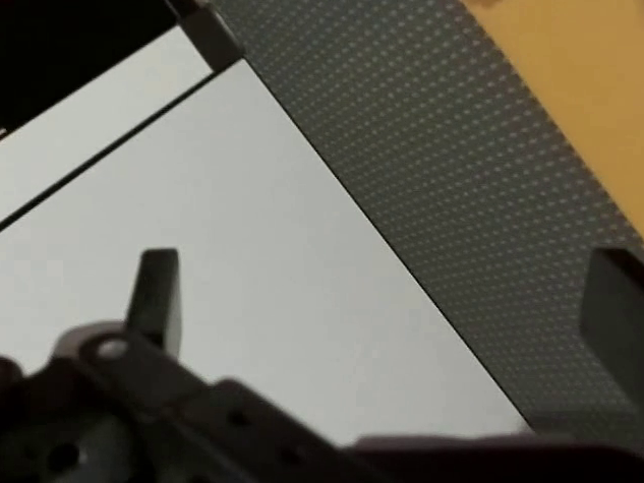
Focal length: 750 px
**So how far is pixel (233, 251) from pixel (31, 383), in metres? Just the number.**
1.45

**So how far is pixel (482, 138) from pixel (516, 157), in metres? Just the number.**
0.07

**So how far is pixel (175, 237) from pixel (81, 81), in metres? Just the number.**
0.38

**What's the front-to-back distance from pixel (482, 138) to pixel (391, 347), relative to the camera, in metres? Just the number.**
0.33

